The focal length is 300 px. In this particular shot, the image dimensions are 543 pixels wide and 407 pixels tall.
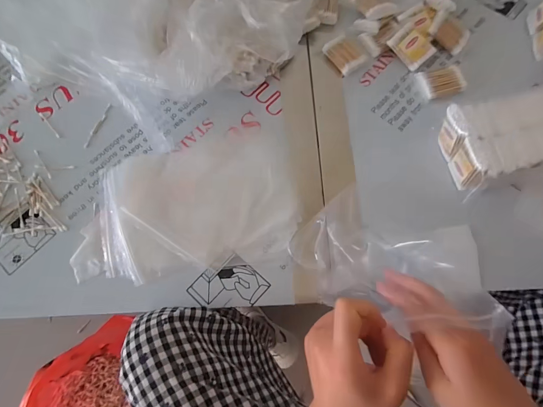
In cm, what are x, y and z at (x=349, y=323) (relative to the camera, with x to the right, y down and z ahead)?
(6.0, 9.2, 22.7)

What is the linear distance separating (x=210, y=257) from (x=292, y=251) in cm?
12.9

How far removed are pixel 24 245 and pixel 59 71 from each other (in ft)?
0.92

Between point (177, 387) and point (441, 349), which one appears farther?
point (177, 387)

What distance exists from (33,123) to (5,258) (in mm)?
245

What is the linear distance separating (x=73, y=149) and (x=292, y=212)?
40.0cm

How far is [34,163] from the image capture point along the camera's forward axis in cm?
52.3

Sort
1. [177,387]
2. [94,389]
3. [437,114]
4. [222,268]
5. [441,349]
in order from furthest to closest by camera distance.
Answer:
[94,389] → [437,114] → [222,268] → [177,387] → [441,349]

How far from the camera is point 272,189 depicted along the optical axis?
48.7cm

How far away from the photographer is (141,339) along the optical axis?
1.142ft

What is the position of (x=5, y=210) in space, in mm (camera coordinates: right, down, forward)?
(-444, 11, 497)

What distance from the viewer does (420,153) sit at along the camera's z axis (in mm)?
543

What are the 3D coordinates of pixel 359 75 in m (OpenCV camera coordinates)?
(0.164, -0.239, 0.556)

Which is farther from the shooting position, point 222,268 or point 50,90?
point 50,90

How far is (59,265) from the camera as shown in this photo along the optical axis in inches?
19.18

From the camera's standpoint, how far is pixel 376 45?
0.55 m

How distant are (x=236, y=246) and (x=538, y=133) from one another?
0.47 metres

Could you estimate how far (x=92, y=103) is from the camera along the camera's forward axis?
0.54 m

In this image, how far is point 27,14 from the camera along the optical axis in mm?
410

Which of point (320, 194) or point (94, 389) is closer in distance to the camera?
point (320, 194)

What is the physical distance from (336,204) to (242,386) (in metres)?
0.28

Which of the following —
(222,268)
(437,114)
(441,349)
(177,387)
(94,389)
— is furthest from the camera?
(94,389)

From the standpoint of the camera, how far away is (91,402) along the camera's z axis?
2.277 feet
